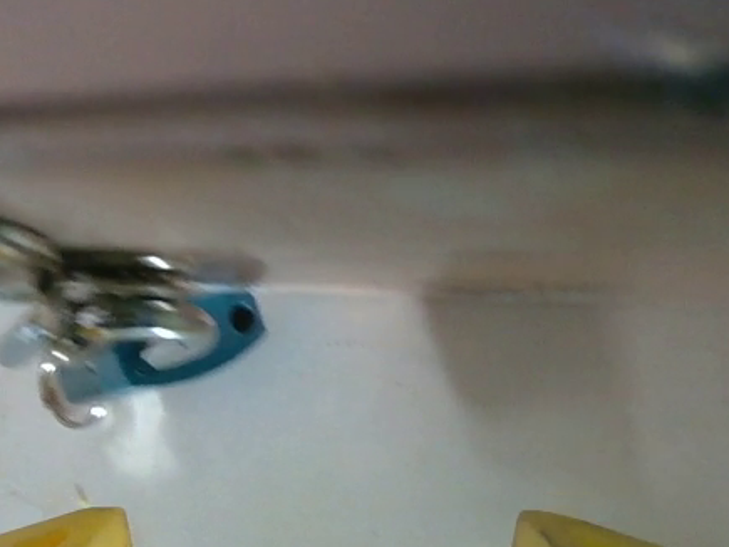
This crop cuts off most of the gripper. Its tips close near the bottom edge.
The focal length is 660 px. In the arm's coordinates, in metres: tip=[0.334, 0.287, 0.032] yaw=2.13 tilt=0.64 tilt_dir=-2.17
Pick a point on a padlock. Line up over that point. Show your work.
Padlock: pixel (156, 349)
Going straight down, the gripper lands at: (350, 519)
Gap right in the picture ≈ -0.033 m
Gap up in the picture ≈ 0.029 m
Picture right, in the arm's axes = (cos(yaw), sin(yaw)) = (cos(2.13), sin(2.13)) = (-0.531, 0.848)
Picture up, in the arm's axes = (-sin(yaw), cos(yaw)) = (-0.848, -0.531)
Move = gap right × picture right + gap up × picture up = -0.033 × (-0.531, 0.848) + 0.029 × (-0.848, -0.531) = (-0.007, -0.043) m
New position = tip + move = (0.334, 0.287) + (-0.007, -0.043) = (0.327, 0.244) m
Distance to move = √((-0.007)² + (-0.043)²) = 0.044 m
Lined up before moving (within 0.02 m)? 0.044 ≥ 0.02, so no
